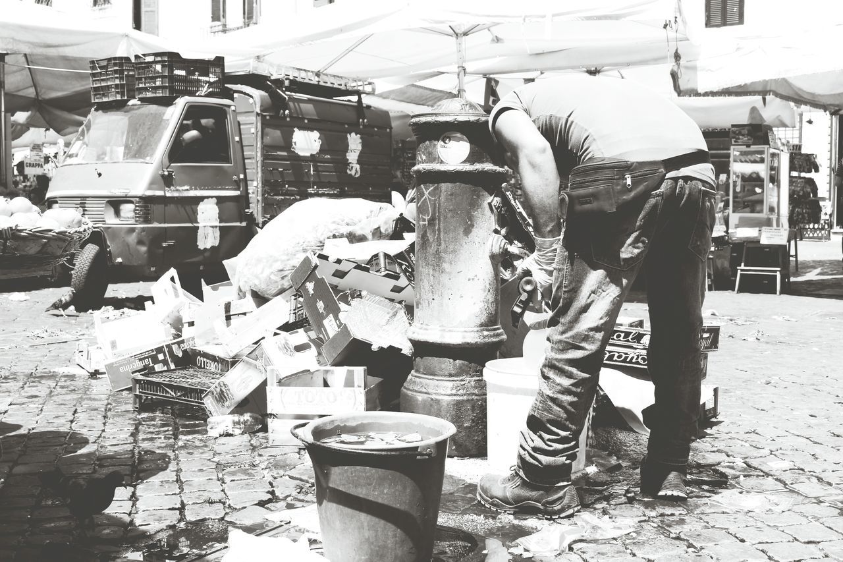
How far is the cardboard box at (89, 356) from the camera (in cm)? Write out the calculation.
Opposite edges: (89, 343), (89, 374)
Physical span ≈ 22.2 cm
Span in the image = 374 - 343 = 31 px
Focal length ≈ 840 px
Depth = focal length * physical span / span in the image = 840 * 22.2 / 31 = 601.5 cm
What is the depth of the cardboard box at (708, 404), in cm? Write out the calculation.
Opposite edges: (709, 384), (709, 420)
Physical span ≈ 19.6 cm
Span in the image = 420 - 384 = 36 px
Depth = focal length * physical span / span in the image = 840 * 19.6 / 36 = 457.3 cm
